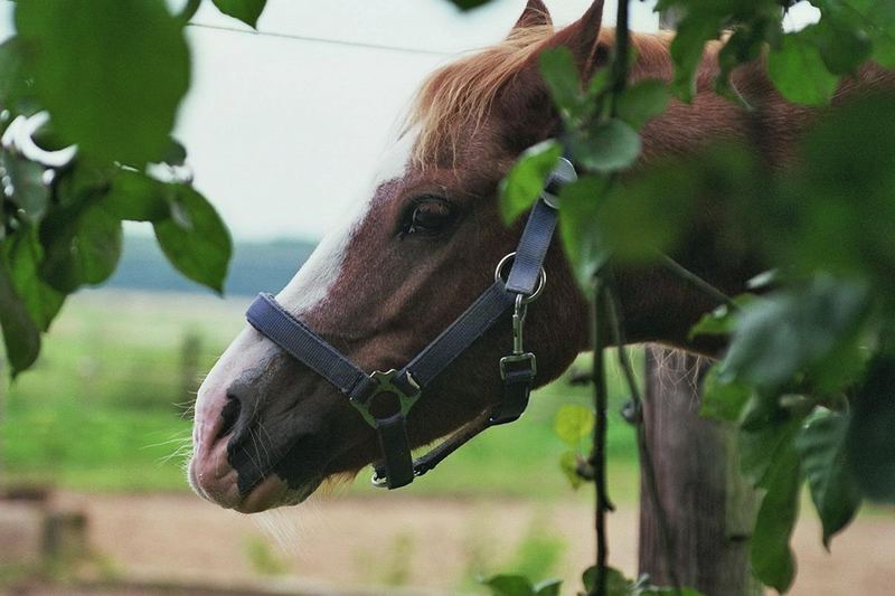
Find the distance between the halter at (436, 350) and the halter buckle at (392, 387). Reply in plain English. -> Measured in 3D, the distance from the halter at (436, 350) to the halter buckle at (392, 387) is 0.06m.
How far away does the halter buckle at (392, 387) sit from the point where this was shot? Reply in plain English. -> Relative to the camera, the halter buckle at (392, 387) sits at a depth of 1.72m.
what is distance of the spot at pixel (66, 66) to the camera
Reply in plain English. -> The distance between the lens and the spot at pixel (66, 66) is 0.82m.
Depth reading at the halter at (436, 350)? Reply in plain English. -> The halter at (436, 350) appears at a camera distance of 1.72m.
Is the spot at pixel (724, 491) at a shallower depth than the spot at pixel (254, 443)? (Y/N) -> N
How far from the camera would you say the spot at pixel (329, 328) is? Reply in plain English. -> Relative to the camera, the spot at pixel (329, 328) sits at a depth of 1.72m.
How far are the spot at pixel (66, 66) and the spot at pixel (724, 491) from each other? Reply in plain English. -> The Euclidean distance from the spot at pixel (66, 66) to the spot at pixel (724, 491) measures 1.32m.
